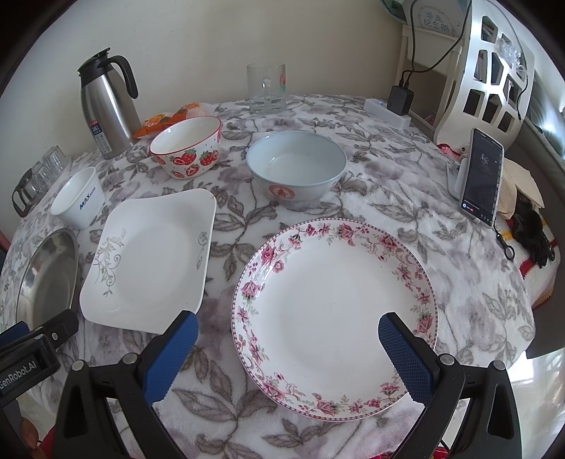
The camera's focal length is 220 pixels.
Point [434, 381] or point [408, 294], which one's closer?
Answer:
Point [434, 381] is nearer.
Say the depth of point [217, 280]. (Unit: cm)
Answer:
20.4 cm.
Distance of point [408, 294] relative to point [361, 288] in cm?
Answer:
Close to 4.9 cm.
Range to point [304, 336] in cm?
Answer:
Approximately 17.5 cm.
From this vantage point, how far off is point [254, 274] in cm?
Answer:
About 18.5 cm from the camera.
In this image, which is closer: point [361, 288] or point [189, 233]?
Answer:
Looks like point [361, 288].
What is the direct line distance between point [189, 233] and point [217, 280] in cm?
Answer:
Looks like 6.8 cm.
